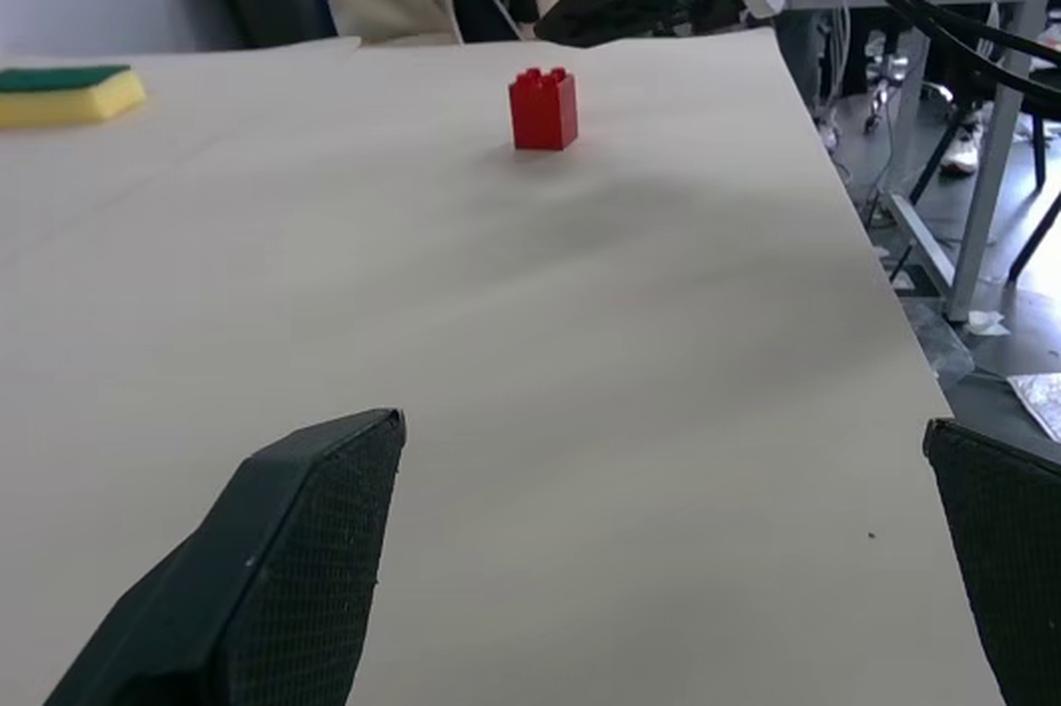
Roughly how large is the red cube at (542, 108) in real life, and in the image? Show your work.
Real size ~ 4.6 cm
Edge pixels: (540, 68), (546, 150)
Apparent size = sqrt((546 - 540)**2 + (150 - 68)**2) = 82 px
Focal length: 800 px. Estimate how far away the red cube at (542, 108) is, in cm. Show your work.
Depth = focal length * real size / apparent size = 800 * 4.6 / 82 = 44.9 cm
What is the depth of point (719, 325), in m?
0.287
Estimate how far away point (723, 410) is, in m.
0.243
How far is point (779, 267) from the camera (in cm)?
32.2
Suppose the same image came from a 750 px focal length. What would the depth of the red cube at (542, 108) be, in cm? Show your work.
Depth = focal length * real size / apparent size = 750 * 4.6 / 82 = 42.1 cm
